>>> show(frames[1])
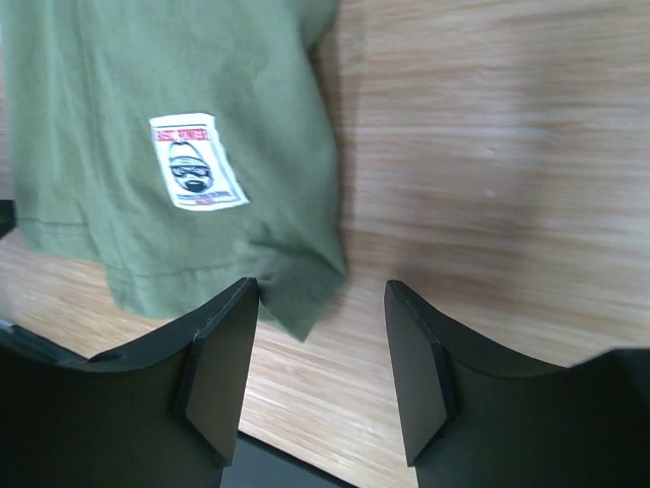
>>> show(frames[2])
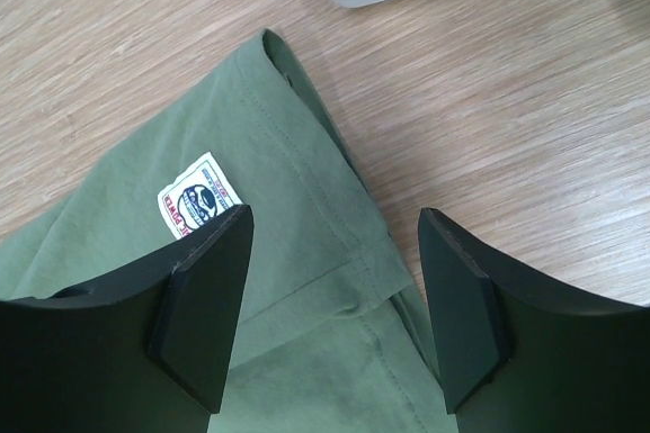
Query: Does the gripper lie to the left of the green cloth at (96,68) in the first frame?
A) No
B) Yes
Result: A) No
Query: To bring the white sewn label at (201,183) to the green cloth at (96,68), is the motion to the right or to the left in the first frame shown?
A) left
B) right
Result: A) left
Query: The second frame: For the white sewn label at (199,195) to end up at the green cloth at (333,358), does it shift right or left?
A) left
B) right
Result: B) right
